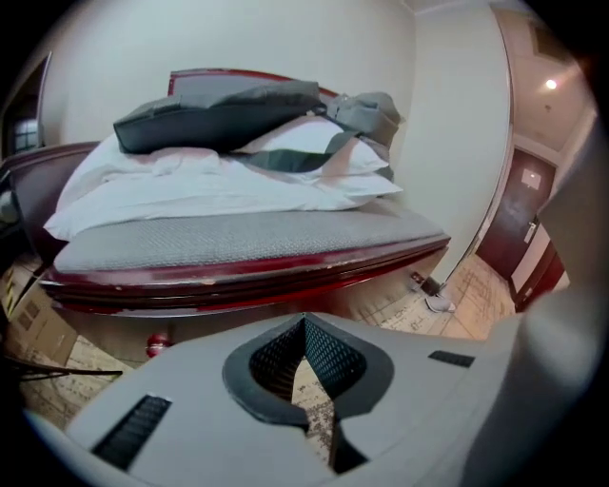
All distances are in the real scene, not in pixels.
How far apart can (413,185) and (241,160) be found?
107.5 cm

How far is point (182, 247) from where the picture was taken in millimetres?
124

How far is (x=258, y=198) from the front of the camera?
0.205m

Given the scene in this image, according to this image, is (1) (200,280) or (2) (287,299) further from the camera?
(2) (287,299)

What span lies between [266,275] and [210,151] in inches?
11.23

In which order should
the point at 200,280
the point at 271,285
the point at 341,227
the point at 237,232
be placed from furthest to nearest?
the point at 341,227 → the point at 237,232 → the point at 271,285 → the point at 200,280

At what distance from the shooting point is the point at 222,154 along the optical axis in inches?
10.34

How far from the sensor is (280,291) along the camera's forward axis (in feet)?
0.467

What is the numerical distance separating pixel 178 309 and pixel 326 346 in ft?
0.437

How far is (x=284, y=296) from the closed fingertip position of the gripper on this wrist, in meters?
0.043

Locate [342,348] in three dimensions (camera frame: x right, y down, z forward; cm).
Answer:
(2.2, 5.5, 6.2)

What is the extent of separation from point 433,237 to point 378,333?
1.288ft

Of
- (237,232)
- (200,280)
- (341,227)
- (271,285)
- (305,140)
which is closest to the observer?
(200,280)

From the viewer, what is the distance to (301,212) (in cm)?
22.1

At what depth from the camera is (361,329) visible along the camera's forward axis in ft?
0.238

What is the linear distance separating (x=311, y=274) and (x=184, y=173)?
0.847ft

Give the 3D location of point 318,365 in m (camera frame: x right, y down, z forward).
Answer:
(0.013, 0.081, 0.077)

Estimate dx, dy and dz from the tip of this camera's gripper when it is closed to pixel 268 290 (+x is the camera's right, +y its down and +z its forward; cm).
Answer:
(-3.8, -0.5, 2.7)

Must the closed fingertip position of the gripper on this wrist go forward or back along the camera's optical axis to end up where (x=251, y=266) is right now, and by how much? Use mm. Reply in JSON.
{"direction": "forward", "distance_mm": 21}

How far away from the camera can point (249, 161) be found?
9.60 inches

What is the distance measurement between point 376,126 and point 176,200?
53.7 centimetres

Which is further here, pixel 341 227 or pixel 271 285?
pixel 341 227

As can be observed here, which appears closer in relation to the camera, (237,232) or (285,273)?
(285,273)

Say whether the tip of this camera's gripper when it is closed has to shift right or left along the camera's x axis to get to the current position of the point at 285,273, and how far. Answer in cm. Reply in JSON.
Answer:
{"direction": "left", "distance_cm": 2.0}

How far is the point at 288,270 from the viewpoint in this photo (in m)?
0.139

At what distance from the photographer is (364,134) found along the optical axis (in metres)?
0.368

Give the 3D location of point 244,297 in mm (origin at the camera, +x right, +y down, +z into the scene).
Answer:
(-53, 54, 130)
